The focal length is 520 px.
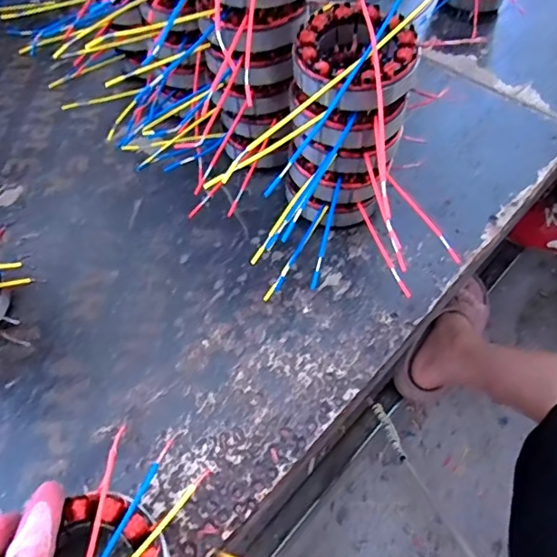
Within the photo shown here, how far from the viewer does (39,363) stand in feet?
1.27

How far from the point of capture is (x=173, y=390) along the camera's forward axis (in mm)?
380

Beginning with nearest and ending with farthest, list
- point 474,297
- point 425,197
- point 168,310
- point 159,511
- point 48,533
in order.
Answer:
point 48,533
point 159,511
point 168,310
point 425,197
point 474,297

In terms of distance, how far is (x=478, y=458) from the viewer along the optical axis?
889 millimetres

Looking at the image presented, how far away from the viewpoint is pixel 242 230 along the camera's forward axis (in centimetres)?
46.9

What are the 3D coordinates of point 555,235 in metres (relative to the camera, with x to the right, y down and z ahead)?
(0.505, -0.079, 0.937)

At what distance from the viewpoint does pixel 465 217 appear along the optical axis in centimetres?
47.8

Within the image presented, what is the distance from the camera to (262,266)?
44.7 cm

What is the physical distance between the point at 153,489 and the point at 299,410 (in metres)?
0.11

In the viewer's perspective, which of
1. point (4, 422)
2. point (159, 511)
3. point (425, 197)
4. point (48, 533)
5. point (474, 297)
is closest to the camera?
point (48, 533)

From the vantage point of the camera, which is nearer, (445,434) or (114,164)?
(114,164)

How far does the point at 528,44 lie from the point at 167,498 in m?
0.67

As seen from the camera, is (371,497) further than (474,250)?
Yes

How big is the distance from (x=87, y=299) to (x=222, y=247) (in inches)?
4.60

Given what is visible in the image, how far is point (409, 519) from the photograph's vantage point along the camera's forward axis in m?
0.84

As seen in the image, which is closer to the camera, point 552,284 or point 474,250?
point 474,250

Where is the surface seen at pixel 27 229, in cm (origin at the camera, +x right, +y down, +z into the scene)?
(-22.1, -4.3, 47.0)

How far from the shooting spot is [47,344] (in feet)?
1.29

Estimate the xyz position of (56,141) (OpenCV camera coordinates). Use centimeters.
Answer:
(-22.4, -13.8, 53.6)

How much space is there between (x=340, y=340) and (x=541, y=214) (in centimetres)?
67.8

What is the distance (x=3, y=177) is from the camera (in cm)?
51.1

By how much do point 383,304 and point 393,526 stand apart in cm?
56.4

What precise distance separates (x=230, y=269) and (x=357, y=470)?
560 mm
